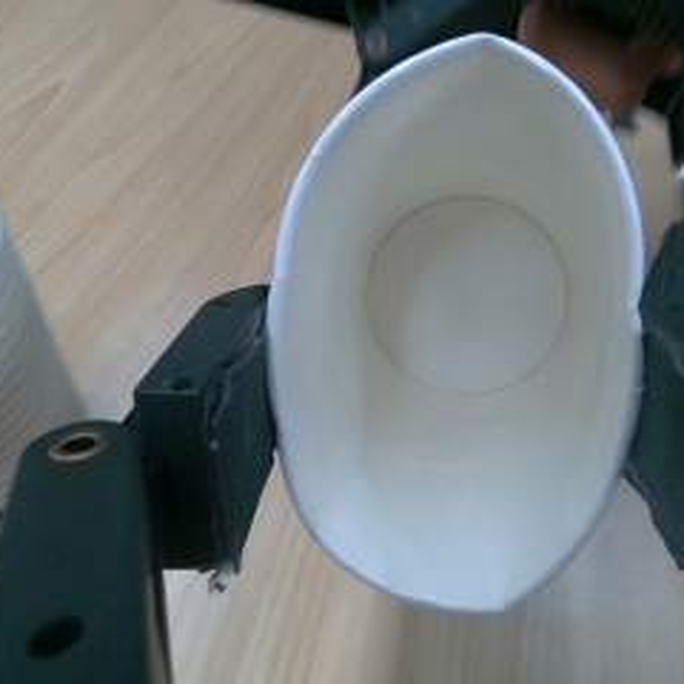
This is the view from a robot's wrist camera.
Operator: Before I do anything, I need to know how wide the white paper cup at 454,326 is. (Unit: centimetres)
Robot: roughly 5.7 cm
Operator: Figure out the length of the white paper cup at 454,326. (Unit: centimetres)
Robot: roughly 8.4 cm
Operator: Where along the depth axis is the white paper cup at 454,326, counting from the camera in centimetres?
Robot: roughly 12.3 cm
